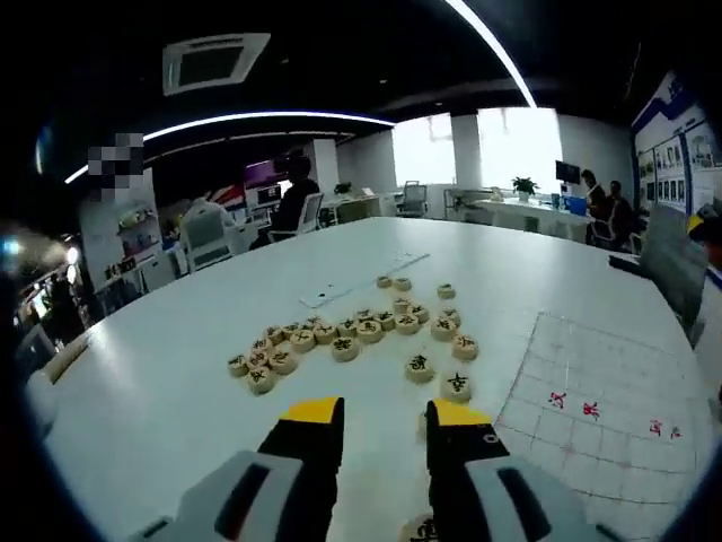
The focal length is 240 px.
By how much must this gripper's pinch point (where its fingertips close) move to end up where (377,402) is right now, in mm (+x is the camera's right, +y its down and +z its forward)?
(3, 38, 53)

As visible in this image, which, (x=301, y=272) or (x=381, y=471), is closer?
(x=381, y=471)

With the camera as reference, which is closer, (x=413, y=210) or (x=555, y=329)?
(x=555, y=329)

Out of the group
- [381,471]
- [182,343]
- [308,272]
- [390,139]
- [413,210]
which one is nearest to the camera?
[381,471]

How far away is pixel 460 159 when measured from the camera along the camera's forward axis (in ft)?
14.251

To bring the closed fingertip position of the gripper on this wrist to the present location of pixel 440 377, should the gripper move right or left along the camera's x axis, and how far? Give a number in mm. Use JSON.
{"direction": "right", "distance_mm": 58}

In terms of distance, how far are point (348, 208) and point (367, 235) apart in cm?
370.6

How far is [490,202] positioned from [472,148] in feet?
10.013

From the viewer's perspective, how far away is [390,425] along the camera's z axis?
6.11 inches

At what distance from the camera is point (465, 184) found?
14.737ft

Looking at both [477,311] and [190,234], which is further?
[190,234]

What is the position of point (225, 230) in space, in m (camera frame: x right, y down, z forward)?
(-1.548, -0.623, 2.008)

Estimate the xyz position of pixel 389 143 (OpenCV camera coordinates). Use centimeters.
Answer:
(32.1, -380.2, 526.8)

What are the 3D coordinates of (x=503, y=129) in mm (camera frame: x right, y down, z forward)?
(2534, -3263, 3443)

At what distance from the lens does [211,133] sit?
313.3cm

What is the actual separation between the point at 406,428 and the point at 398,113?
6.201 m

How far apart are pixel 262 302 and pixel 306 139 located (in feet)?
21.996

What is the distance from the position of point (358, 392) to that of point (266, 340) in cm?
12.9

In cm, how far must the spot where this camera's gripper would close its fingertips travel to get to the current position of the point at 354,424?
6.1

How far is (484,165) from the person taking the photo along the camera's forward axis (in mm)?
4044

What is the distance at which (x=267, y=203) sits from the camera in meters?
2.829

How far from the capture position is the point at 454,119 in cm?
401.4

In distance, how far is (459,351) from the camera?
8.29 inches

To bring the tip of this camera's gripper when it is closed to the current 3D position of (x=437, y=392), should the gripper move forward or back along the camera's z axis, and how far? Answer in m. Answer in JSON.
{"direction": "forward", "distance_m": 0.056}

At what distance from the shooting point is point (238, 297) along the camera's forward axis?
1.341 feet

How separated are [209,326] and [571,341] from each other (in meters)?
0.500

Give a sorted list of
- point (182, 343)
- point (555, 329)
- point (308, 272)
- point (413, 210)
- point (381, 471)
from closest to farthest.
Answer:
point (381, 471) < point (555, 329) < point (182, 343) < point (308, 272) < point (413, 210)
